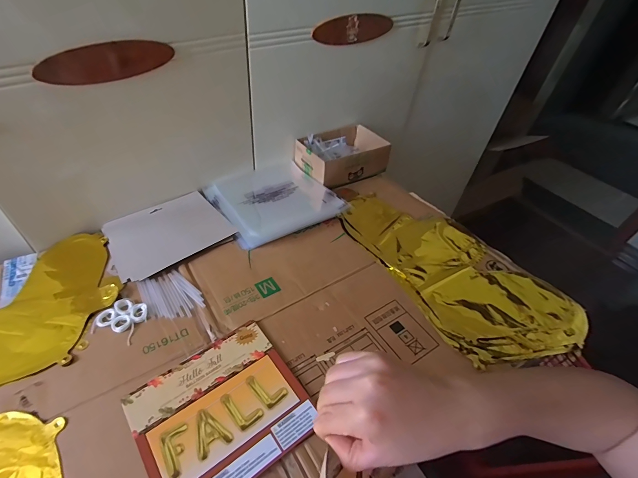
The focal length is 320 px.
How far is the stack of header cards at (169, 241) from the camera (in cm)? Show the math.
Edge pixels: (110, 263), (228, 220)
Physical size ~ 23.6 cm
Size in the image = sqrt((228 - 110)**2 + (263 - 220)**2) = 126 px
Depth = focal length * physical size / size in the image = 320 * 23.6 / 126 = 59.9 cm
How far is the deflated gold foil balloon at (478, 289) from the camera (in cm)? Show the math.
Edge pixels: (344, 210), (575, 358)
Physical size ~ 48.8 cm
Size in the image = sqrt((575 - 344)**2 + (358 - 210)**2) = 274 px
Depth = focal length * physical size / size in the image = 320 * 48.8 / 274 = 57.0 cm
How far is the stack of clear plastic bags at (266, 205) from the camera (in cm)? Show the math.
Edge pixels: (237, 240), (343, 199)
Physical size ~ 23.8 cm
Size in the image = sqrt((343 - 237)**2 + (240 - 199)**2) = 114 px
Depth = focal length * physical size / size in the image = 320 * 23.8 / 114 = 66.8 cm
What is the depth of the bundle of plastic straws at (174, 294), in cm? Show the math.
Edge pixels: (148, 310), (201, 292)
Physical size ~ 8.8 cm
Size in the image = sqrt((201 - 148)**2 + (310 - 292)**2) = 56 px
Depth = focal length * physical size / size in the image = 320 * 8.8 / 56 = 50.3 cm
